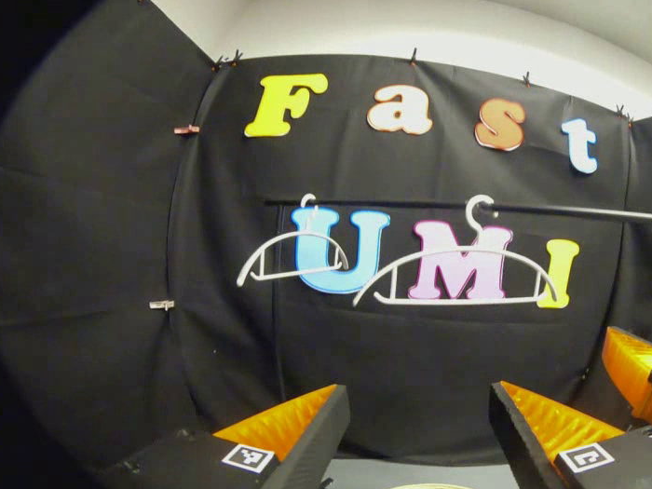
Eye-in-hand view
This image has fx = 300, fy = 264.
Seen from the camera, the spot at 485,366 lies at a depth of 36 in.
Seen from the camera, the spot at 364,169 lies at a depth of 39 in.
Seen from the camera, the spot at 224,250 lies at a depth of 43 in.
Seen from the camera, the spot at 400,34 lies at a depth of 46 in.
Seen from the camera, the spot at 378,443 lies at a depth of 38 in.
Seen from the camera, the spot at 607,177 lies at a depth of 31 in.
